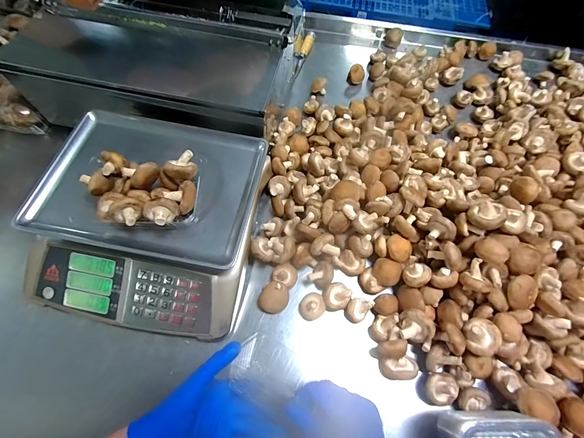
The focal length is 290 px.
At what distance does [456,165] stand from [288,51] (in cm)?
42.8

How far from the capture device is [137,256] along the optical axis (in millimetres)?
470

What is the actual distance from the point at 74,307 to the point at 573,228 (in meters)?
0.88

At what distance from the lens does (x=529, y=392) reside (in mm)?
426

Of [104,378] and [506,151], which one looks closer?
[104,378]

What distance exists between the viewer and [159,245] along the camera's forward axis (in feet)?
1.51

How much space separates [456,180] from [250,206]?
40.3 cm

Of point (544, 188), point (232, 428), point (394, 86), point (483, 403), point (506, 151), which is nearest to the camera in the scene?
point (232, 428)

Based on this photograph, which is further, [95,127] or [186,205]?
[95,127]

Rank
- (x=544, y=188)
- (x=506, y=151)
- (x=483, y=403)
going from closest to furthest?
(x=483, y=403) → (x=544, y=188) → (x=506, y=151)

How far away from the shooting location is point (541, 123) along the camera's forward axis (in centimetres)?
65.3

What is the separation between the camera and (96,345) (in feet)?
1.65

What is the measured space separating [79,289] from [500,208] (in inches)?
27.85

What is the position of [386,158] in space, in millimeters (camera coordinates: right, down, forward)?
(194, -125, 588)

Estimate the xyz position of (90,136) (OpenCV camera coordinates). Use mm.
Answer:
(-368, -153, 537)

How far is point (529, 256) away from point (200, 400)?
512 millimetres

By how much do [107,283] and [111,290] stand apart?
2.3cm

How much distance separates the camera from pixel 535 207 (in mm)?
563

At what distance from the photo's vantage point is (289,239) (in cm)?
52.6

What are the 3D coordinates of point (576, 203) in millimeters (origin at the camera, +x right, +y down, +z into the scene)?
(552, -31, 551)

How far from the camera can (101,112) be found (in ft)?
1.78

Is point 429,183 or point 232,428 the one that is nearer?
point 232,428

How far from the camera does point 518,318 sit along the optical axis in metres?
0.45
